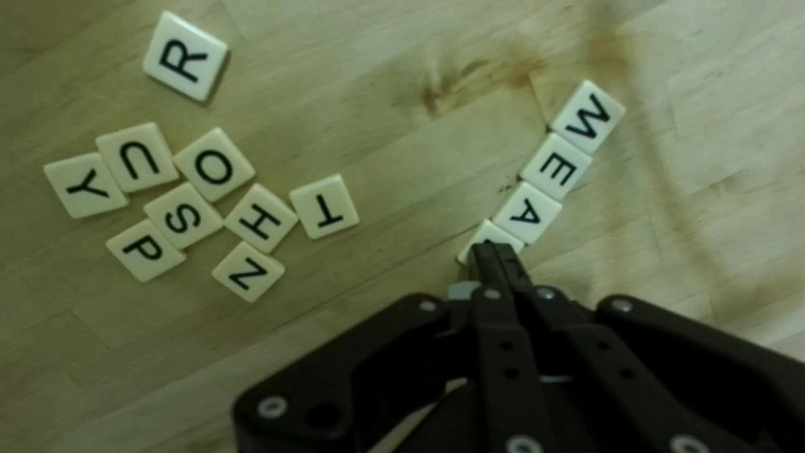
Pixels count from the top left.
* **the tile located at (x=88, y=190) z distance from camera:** 0.15 m.
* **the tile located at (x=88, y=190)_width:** 0.02 m.
